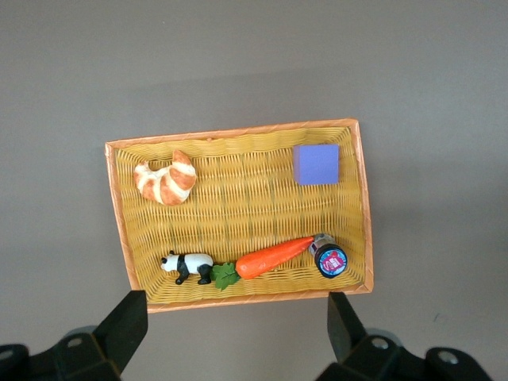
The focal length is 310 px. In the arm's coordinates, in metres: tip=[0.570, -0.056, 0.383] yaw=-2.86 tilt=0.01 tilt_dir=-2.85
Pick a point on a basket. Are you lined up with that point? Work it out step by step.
Basket: at (246, 205)
Where the gripper would land: (248, 210)
Gap right in the picture ≈ -0.004 m
Gap up in the picture ≈ 0.008 m
Picture right, in the arm's axes = (cos(yaw), sin(yaw)) = (cos(-2.86), sin(-2.86)) = (-0.961, -0.278)
Picture up, in the arm's axes = (-sin(yaw), cos(yaw)) = (0.278, -0.961)
Move = gap right * picture right + gap up * picture up = -0.004 * (-0.961, -0.278) + 0.008 * (0.278, -0.961) = (0.006, -0.007) m
Target = tip + move = (0.570, -0.056) + (0.006, -0.007) = (0.576, -0.063) m
Length of the move = sqrt(0.006^2 + (-0.007)^2) = 0.009 m
Lined up (within 0.02 m)? 0.009 < 0.02, so yes
